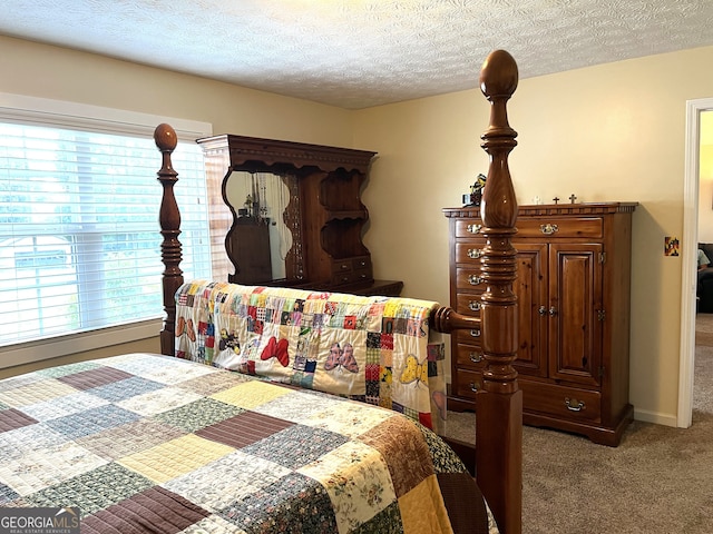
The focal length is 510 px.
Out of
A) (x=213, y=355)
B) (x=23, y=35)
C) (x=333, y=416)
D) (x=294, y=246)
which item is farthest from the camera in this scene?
(x=294, y=246)

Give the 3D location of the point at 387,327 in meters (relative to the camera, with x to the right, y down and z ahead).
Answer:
(0.09, 0.18, 1.55)

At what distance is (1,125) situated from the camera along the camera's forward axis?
8.45ft

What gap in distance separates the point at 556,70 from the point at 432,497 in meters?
3.13

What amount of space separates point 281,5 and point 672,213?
2623mm

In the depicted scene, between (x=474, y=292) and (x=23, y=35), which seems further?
(x=474, y=292)

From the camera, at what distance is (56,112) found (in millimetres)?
2707

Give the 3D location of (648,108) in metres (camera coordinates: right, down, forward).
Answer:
(1.84, -1.00, 3.22)

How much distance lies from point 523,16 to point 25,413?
2589 millimetres

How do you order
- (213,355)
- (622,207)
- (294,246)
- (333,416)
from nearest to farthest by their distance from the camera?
(333,416) → (213,355) → (622,207) → (294,246)

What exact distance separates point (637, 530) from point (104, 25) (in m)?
3.35

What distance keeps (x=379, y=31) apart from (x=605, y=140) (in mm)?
1749

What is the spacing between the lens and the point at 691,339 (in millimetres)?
3191

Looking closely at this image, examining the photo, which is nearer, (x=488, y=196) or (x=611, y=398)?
(x=488, y=196)

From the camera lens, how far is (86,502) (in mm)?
984

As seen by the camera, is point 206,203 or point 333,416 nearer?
point 333,416

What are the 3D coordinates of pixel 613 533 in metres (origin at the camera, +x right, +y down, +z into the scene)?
(1.11, 1.15, 2.21)

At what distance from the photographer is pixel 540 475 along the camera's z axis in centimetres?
272

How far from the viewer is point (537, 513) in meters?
2.38

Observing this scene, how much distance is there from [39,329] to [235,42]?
6.09ft

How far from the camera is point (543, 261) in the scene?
3.23 m

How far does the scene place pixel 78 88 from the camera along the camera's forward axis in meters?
2.81

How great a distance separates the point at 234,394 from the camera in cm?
160
